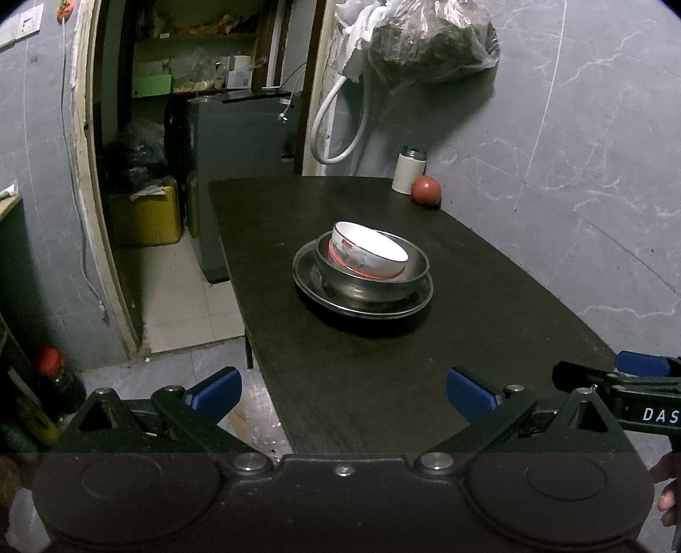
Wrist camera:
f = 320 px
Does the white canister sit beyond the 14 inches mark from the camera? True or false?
True.

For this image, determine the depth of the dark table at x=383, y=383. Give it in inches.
11 inches.

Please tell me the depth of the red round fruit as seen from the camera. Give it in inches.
26 inches.

